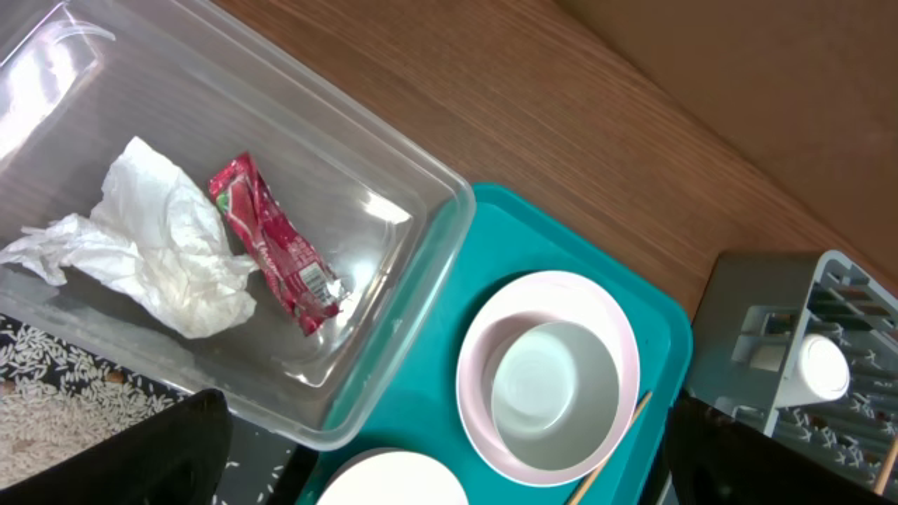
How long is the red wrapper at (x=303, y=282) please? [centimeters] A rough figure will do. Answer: around 13 centimeters
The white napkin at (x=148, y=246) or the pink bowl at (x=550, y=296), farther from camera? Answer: the pink bowl
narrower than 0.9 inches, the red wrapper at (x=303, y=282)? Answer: no
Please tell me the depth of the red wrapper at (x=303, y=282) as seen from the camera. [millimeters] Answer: around 338 millimeters
